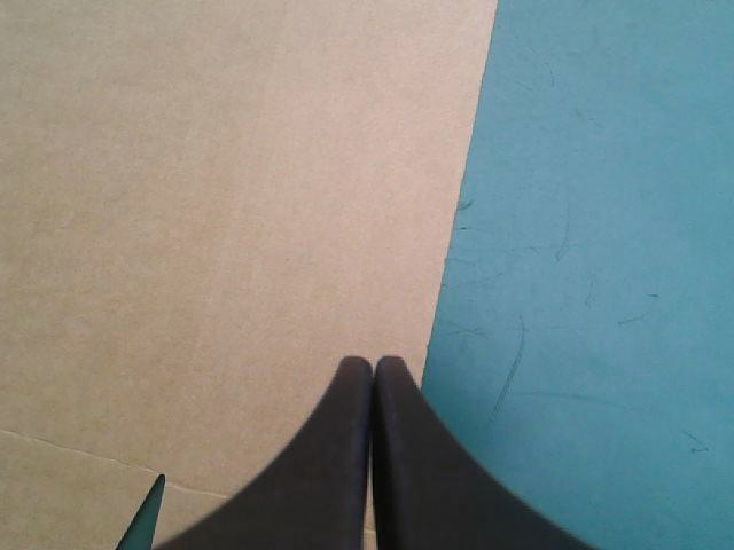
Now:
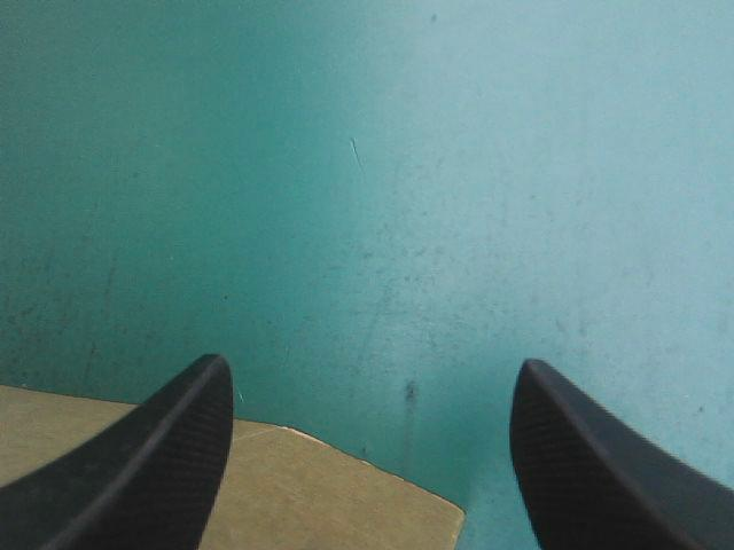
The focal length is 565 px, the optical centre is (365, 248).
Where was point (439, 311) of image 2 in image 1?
out of view
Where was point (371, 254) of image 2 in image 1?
out of view
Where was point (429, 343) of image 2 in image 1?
out of view
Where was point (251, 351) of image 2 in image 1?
out of view
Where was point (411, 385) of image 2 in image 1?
out of view
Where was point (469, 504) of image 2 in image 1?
out of view
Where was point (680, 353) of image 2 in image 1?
out of view
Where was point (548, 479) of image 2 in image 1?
on the gripper
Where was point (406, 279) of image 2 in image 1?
out of view
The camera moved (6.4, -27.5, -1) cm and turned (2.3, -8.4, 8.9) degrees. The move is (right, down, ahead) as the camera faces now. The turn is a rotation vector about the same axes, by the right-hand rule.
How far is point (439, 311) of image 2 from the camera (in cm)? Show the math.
Same point in image 1: out of view, so can't triangulate
Depth: about 29.9 cm
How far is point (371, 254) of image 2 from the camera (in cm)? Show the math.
Same point in image 1: out of view, so can't triangulate
Depth: about 31.5 cm
